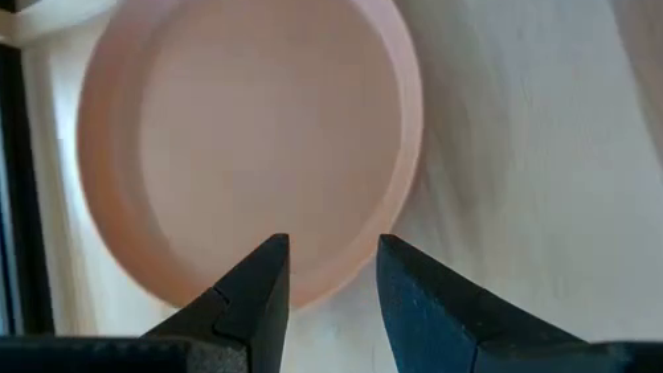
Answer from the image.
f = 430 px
| real distance the surface at (x=322, y=290) to the surface at (x=495, y=310) (mm) | 122 |
| the surface at (x=136, y=163) camera distance (mm) | 235 |
| the surface at (x=361, y=263) distance to camera (mm) | 187 |
| line length the surface at (x=136, y=163) to the surface at (x=373, y=93) (mm) | 138 |
| the surface at (x=97, y=13) distance from lens (mm) | 251 |
| depth of the surface at (x=373, y=93) (mm) | 196 |
| closest between the surface at (x=495, y=310) and the surface at (x=322, y=290) | surface at (x=495, y=310) |
